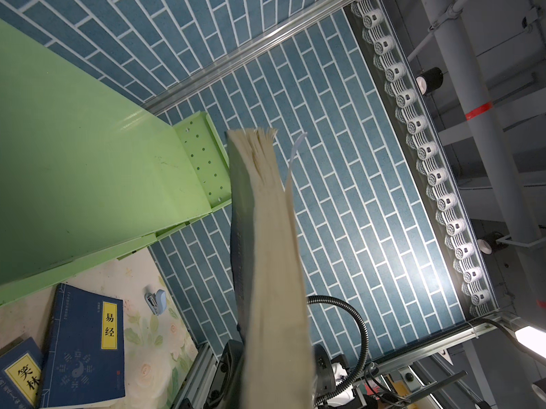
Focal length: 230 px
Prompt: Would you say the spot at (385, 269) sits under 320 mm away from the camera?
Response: No

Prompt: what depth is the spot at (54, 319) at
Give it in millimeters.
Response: Roughly 358 mm

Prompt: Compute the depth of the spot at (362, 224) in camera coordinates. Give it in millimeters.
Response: Roughly 734 mm

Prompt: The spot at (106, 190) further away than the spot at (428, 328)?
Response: No

